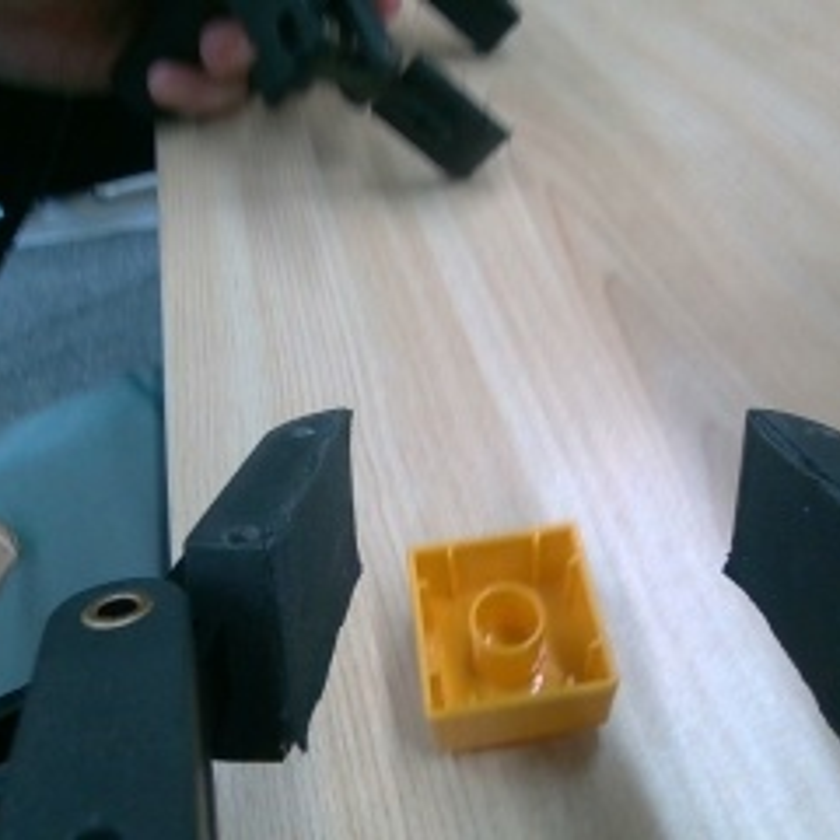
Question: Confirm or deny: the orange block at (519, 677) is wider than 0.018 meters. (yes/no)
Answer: yes

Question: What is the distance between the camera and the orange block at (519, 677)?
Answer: It's 13.0 centimeters away.

